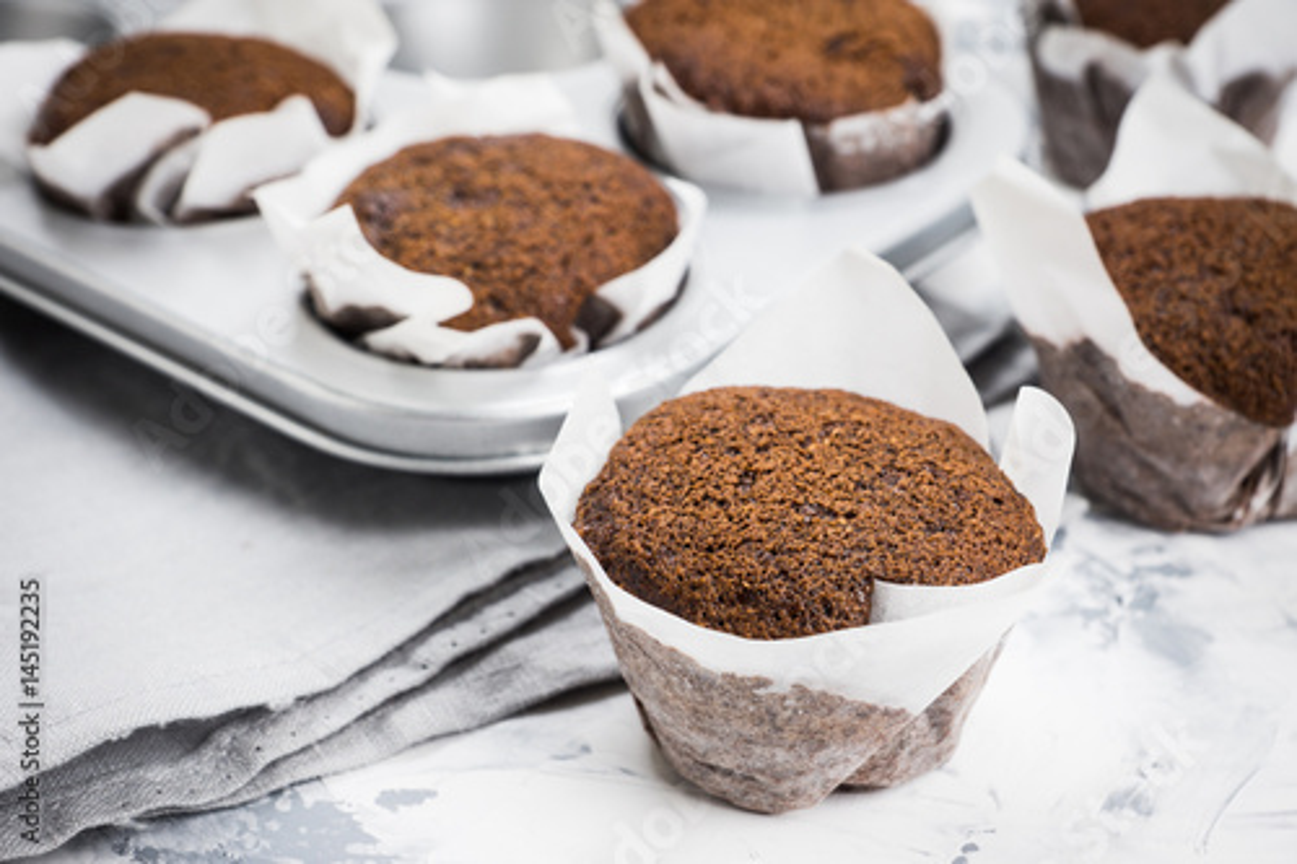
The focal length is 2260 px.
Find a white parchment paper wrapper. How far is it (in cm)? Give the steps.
Position in the image: (841, 673)
Endpoints: (758, 808), (898, 278)
Span in pixels = √((898 − 758)² + (808 − 278)²) = 548 px
Actual span ≈ 8.7 cm
Depth = focal length × actual span / span in pixels = 2260 × 8.7 / 548 = 35.9 cm
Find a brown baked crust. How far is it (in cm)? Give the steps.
Position in the image: (795, 507)
Endpoints: (577, 512), (1033, 512)
Span in pixels = 1033 − 577 = 456 px
Actual span ≈ 7.4 cm
Depth = focal length × actual span / span in pixels = 2260 × 7.4 / 456 = 36.7 cm
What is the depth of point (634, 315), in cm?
43.6
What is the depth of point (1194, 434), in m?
0.419
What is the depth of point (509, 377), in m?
0.422
